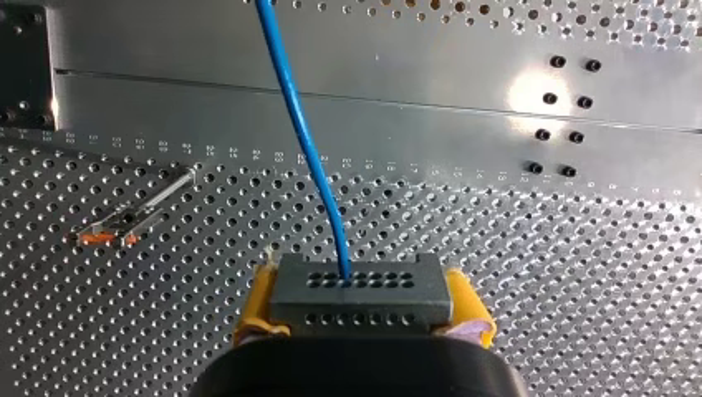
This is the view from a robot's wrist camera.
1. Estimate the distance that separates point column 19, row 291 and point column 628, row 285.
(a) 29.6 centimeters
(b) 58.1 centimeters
b
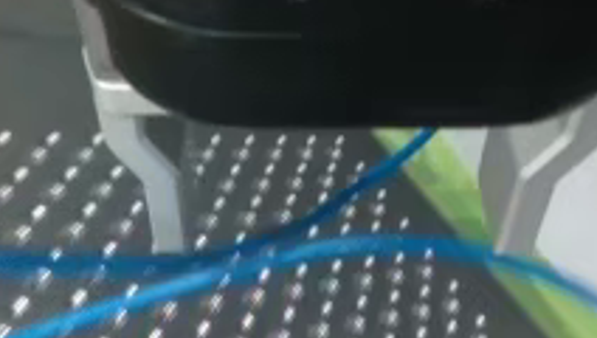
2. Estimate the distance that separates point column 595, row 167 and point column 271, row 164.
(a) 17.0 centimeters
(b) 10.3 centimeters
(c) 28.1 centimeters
c
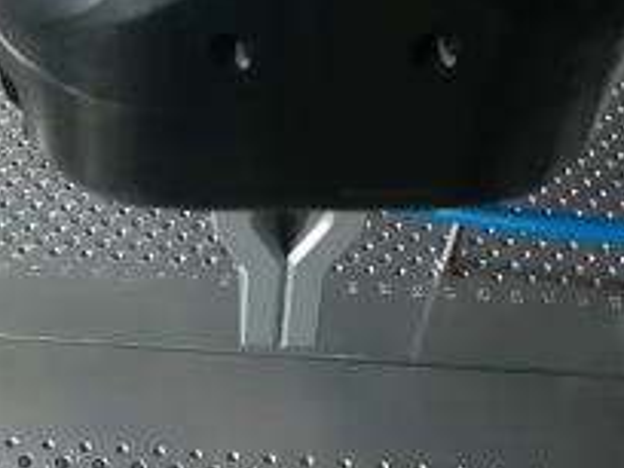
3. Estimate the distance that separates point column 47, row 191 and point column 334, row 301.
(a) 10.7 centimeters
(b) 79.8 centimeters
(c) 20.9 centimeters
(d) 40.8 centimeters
c
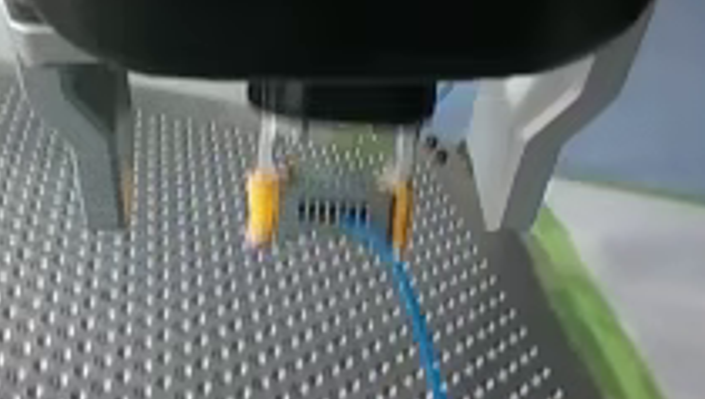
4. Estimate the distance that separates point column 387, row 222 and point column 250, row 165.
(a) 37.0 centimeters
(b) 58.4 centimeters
a
